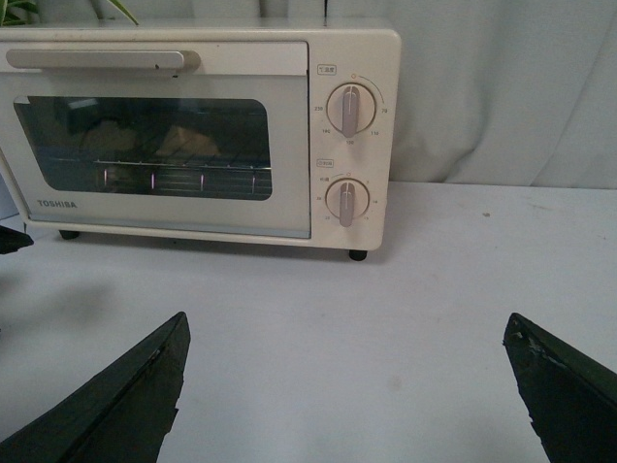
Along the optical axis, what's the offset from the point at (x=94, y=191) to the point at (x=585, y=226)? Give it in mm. About 77 millimeters.
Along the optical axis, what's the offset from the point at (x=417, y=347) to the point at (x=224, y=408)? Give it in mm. About -44 millimeters.
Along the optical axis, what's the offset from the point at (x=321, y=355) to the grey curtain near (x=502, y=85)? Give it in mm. About 173 millimeters.
